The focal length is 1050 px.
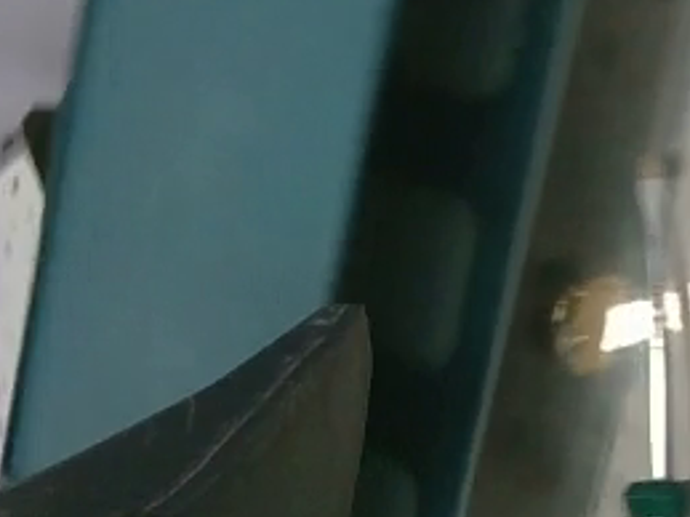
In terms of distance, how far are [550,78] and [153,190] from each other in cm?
17.1

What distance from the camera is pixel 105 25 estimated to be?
49.1 cm

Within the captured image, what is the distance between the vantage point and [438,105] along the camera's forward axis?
41.2 cm

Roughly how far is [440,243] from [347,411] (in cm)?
27.6

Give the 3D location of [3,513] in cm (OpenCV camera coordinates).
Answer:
(-2.4, 1.8, 8.2)

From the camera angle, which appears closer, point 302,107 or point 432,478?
point 302,107

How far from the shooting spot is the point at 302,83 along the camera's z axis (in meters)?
0.36

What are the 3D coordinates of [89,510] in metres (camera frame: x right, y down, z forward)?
(-0.018, 0.018, 0.081)

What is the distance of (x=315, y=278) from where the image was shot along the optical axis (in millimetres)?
349

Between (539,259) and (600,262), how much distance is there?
0.124ft

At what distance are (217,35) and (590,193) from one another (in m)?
0.15

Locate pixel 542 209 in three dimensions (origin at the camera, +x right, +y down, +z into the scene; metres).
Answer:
(0.072, -0.018, 0.379)

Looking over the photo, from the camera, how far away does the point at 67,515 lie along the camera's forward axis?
8.0cm

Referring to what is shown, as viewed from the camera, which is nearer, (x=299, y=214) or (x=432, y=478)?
(x=299, y=214)

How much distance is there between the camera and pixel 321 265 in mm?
347

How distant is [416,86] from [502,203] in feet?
0.22

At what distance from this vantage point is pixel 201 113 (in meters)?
0.42

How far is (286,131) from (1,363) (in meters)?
0.74

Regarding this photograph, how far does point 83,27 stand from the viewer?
0.51 metres

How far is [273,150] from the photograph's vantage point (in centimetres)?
37.3
